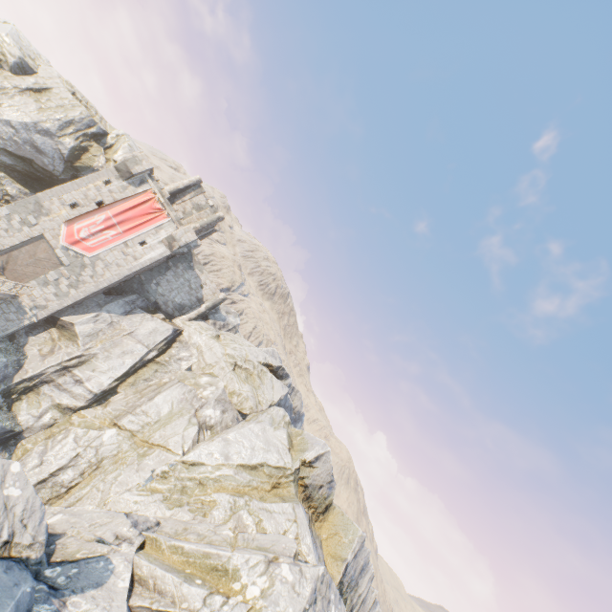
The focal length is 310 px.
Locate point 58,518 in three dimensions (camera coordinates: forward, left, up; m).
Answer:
(13.66, 11.03, -9.50)

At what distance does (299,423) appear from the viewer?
44.1m

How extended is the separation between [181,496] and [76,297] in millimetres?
19112

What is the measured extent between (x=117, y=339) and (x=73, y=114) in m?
20.8

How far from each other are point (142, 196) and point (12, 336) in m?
15.6

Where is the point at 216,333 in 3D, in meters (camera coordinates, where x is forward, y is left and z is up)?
(32.16, 9.40, -2.86)

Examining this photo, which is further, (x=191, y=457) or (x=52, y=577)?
(x=191, y=457)

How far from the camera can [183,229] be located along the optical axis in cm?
2969

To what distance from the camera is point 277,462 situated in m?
21.5

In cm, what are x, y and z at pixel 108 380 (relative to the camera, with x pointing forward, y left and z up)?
(2477, 1598, -600)

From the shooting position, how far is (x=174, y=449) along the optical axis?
19969 millimetres

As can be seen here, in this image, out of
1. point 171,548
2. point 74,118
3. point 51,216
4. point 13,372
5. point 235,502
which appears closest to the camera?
point 171,548

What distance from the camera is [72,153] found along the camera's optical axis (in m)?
27.8

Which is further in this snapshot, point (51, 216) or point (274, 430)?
point (51, 216)

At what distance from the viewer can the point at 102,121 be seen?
111ft

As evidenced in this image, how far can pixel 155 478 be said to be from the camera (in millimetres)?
18219

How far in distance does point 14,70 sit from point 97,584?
4043 cm

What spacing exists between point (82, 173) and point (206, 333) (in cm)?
1856

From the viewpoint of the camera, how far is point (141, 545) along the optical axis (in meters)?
13.4

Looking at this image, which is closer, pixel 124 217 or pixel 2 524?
pixel 2 524

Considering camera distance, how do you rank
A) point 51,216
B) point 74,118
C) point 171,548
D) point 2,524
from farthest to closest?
point 74,118, point 51,216, point 171,548, point 2,524

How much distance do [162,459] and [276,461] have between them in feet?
24.5

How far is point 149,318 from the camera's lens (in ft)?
97.7
